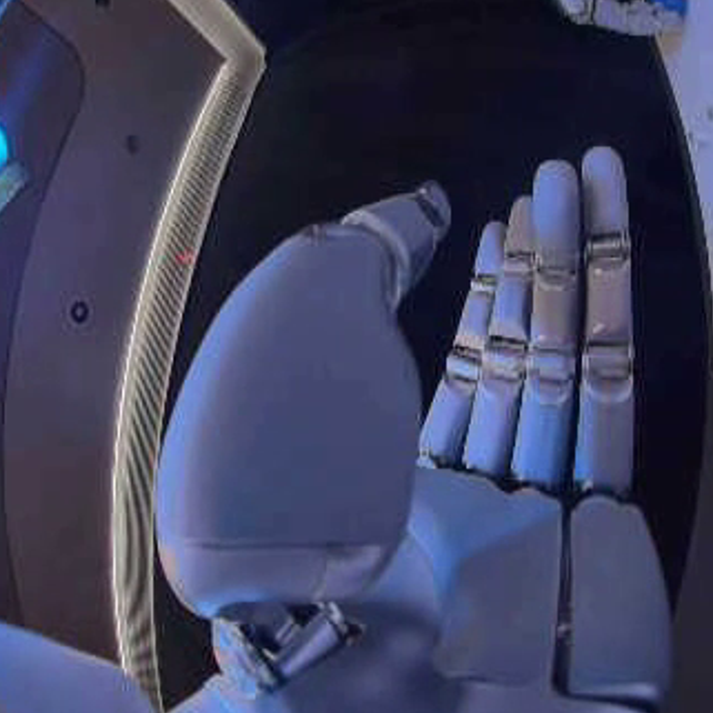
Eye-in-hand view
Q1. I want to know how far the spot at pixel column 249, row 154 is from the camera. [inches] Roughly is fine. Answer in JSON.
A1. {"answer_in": 46}

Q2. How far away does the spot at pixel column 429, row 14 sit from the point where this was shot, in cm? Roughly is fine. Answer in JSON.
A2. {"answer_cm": 67}

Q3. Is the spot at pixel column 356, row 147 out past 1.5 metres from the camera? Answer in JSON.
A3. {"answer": false}

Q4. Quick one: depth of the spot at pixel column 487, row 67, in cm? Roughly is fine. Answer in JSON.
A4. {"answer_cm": 56}

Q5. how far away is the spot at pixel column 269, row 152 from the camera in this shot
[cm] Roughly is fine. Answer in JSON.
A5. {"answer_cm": 107}

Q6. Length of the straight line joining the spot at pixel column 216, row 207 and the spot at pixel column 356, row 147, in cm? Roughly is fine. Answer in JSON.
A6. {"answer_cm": 82}

